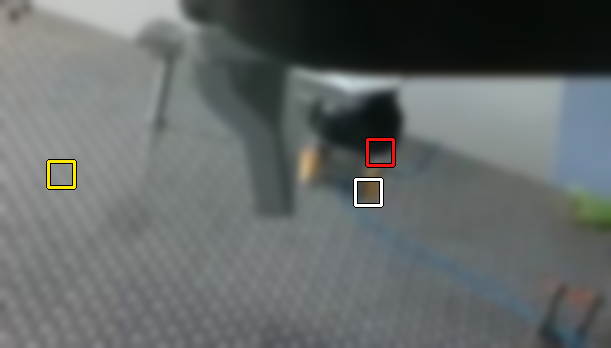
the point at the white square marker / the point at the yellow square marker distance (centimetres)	27.9
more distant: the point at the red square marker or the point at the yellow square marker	point at the yellow square marker
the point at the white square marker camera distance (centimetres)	77.6
